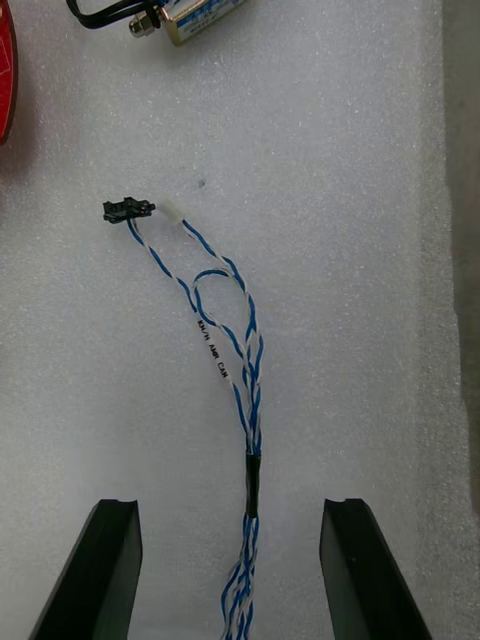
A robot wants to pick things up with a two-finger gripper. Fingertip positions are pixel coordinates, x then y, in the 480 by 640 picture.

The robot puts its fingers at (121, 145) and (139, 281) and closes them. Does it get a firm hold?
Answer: Yes

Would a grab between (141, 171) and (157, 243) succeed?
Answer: Yes

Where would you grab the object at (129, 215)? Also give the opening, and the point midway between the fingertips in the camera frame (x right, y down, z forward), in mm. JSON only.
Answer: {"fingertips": [[129, 168], [138, 258]], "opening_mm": 28, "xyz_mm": [-30, -33, 122]}

